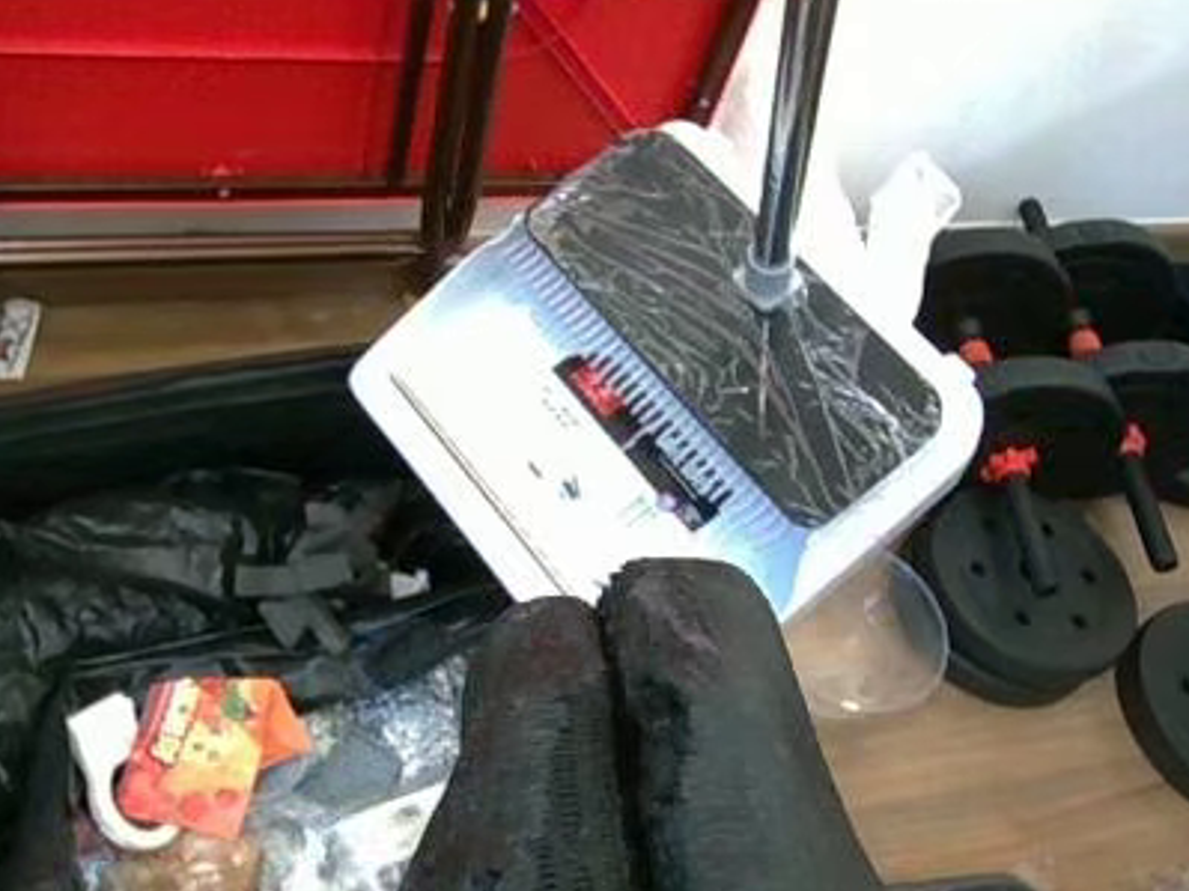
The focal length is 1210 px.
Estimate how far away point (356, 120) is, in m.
0.909
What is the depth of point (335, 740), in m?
0.740
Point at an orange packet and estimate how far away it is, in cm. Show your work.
Location: (192, 731)
Endpoints: (186, 833), (245, 677)
Apparent span = √((245 - 186)² + (833 - 677)²) = 167 px
True span ≈ 9.3 cm
Distance from the camera = focal length × true span / apparent span = 1210 × 9.3 / 167 = 67.4 cm
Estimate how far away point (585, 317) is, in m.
0.626
